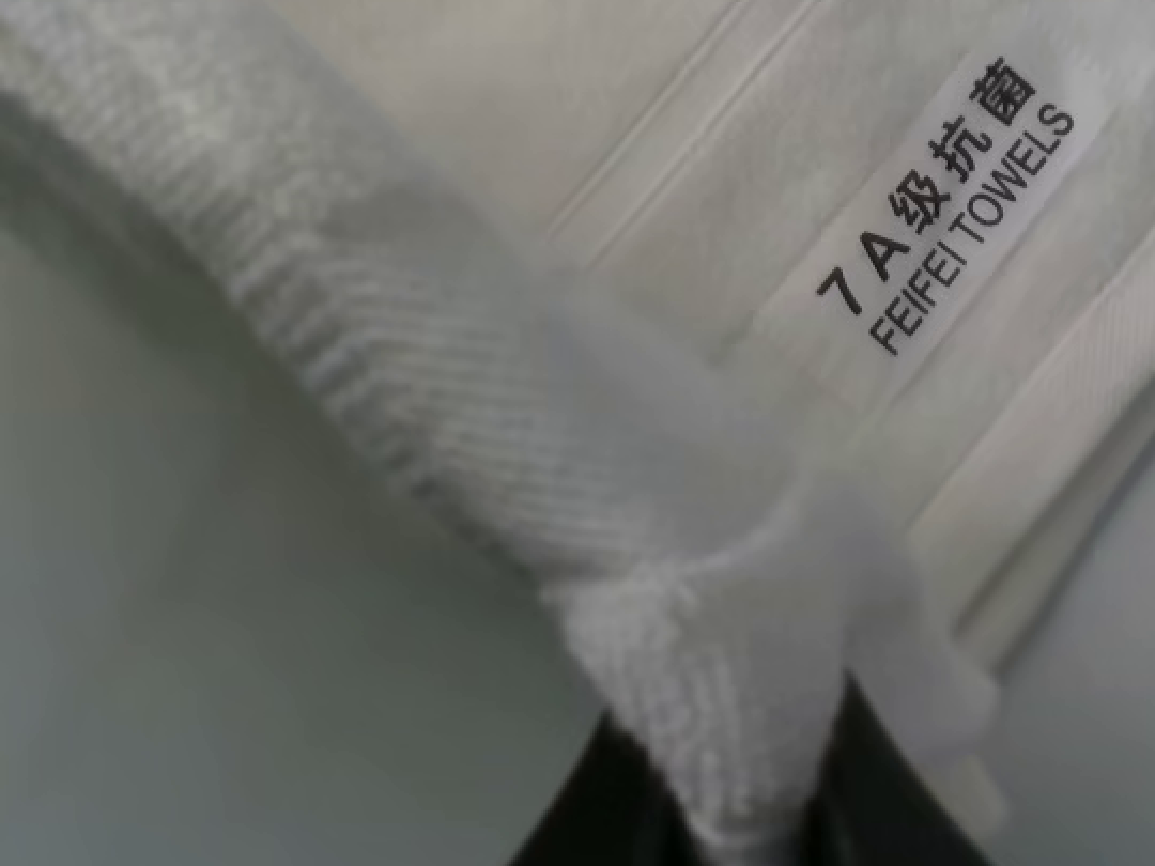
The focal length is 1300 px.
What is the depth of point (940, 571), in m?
0.248
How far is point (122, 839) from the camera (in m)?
0.240
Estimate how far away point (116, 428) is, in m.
0.244
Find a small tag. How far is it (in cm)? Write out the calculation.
Position in the image: (895, 270)
Edge pixels: (813, 374), (1064, 56)
Size in pixels = sqrt((1064 - 813)^2 + (374 - 56)^2) = 405 px
Real size: about 7.9 cm
Depth = focal length * real size / size in pixels = 1300 * 7.9 / 405 = 25.4 cm
